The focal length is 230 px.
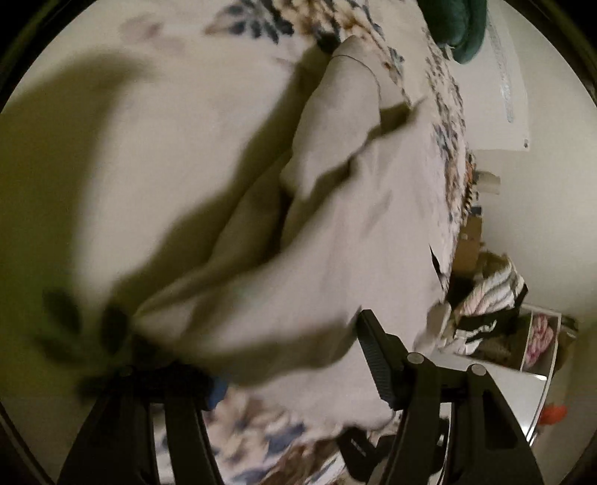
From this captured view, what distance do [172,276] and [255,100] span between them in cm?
7.5

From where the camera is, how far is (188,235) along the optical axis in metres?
0.075

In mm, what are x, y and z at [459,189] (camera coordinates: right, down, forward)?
(485, -190, 536)

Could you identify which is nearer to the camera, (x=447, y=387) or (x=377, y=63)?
(x=447, y=387)

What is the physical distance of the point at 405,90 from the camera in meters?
0.176

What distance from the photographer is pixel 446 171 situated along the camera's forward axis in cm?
35.0

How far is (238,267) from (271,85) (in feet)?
0.256

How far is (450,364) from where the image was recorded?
5.469ft

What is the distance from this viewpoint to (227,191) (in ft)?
0.268

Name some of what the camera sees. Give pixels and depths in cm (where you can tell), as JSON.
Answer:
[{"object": "small beige garment", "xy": [335, 231]}, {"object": "floral blanket", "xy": [149, 130], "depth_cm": 5.3}]

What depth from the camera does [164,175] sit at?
0.063 metres

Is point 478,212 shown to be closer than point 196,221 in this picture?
No

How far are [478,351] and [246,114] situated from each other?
263.5 cm

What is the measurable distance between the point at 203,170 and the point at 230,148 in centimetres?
1.4

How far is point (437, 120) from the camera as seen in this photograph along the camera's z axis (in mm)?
288

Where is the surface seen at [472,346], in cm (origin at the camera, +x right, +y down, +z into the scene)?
(127.7, 68.0, 119.1)

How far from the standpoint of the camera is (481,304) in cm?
113.8

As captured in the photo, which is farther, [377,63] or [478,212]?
[478,212]
